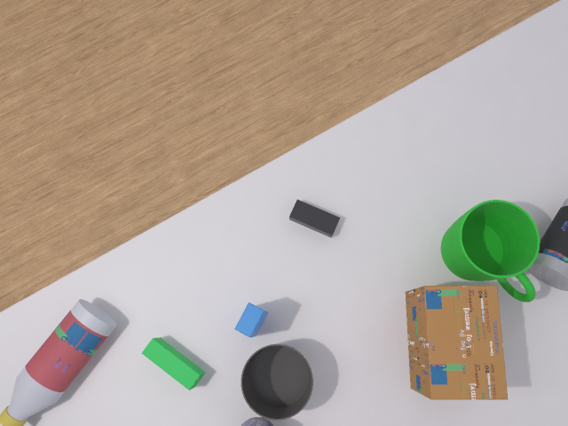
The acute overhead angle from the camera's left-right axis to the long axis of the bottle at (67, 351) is 54 deg.
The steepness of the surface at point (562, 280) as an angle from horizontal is 89 deg.
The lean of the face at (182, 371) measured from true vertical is 90 deg.
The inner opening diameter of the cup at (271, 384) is 7.9cm.
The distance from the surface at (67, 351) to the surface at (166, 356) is 11.7cm.
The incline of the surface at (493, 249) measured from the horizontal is 0 deg.
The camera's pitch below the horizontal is 77 deg.
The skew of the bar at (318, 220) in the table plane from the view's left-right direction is 24 deg.
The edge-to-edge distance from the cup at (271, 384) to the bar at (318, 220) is 15.1cm.
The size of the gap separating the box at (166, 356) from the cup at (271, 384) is 5.3cm.
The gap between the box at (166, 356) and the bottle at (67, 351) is 5.0cm.
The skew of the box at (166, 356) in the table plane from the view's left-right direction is 35 deg.
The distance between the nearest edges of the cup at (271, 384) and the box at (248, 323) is 1.6cm.
